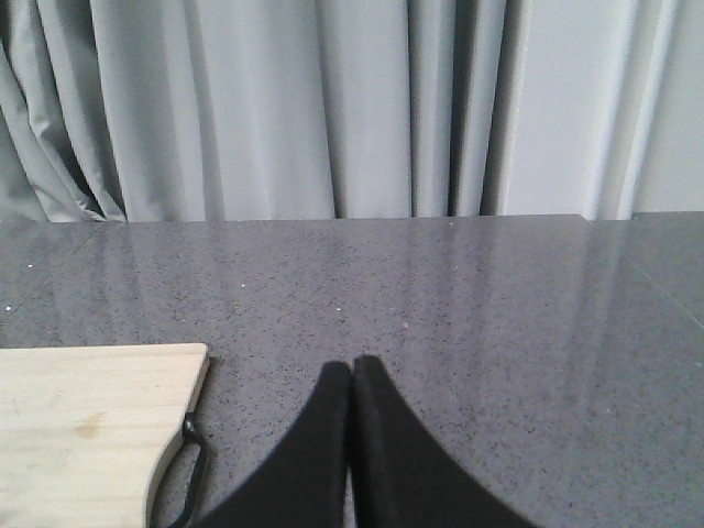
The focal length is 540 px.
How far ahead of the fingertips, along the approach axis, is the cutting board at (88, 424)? 0.219 m ahead.
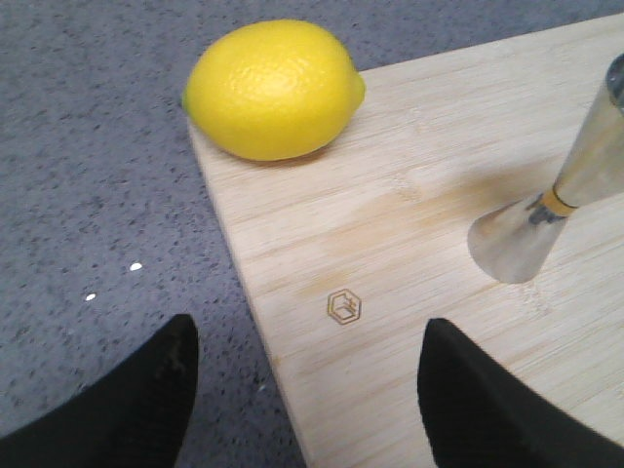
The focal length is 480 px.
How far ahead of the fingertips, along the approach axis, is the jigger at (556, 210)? 0.102 m ahead.
